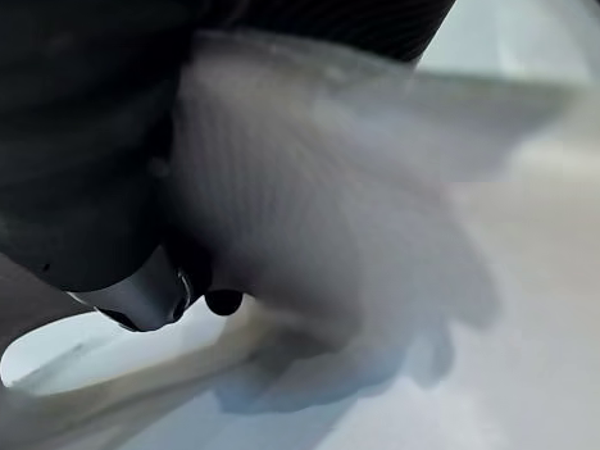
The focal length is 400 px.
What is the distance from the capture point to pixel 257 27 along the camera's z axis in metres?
0.075

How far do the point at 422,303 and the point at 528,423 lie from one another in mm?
60

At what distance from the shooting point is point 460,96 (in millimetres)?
100

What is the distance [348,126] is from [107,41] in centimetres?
4.7

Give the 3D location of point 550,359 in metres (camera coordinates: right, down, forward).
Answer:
(0.078, 0.042, 0.132)

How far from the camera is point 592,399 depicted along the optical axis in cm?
13.1

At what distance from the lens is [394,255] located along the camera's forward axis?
0.110 m

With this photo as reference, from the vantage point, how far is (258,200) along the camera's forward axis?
0.096 metres

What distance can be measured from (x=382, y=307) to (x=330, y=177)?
0.168 feet

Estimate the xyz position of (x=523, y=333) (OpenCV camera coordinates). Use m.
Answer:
(0.069, 0.034, 0.132)

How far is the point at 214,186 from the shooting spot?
0.303 feet

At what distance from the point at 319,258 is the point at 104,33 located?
7.3cm

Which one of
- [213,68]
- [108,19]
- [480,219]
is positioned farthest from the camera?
[480,219]

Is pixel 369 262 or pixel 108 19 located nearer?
pixel 108 19

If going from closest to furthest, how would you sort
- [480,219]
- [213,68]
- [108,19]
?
[108,19], [213,68], [480,219]

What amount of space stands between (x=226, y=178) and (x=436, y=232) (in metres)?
0.052

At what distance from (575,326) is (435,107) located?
0.274ft

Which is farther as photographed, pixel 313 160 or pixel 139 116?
pixel 313 160

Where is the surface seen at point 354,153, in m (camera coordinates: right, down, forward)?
(0.011, -0.014, 0.086)

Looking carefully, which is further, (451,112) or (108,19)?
(451,112)

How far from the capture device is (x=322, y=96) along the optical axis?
0.078 metres

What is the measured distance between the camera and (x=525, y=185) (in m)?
0.111

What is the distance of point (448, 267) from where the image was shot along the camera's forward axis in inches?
4.42
